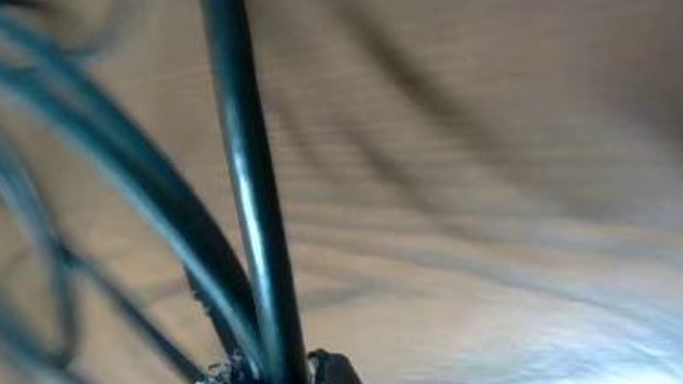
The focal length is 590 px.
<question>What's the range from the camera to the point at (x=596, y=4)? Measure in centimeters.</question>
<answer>It's roughly 17.3 centimeters from the lens.</answer>
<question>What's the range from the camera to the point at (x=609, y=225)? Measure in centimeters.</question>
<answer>It's roughly 16.9 centimeters from the lens.</answer>
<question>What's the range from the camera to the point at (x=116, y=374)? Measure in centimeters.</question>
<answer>It's roughly 33.4 centimeters from the lens.</answer>
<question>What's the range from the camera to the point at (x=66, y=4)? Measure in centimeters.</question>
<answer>It's roughly 39.6 centimeters from the lens.</answer>
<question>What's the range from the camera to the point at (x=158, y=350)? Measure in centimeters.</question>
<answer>It's roughly 30.6 centimeters from the lens.</answer>
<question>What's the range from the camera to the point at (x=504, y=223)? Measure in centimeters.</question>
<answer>It's roughly 18.7 centimeters from the lens.</answer>
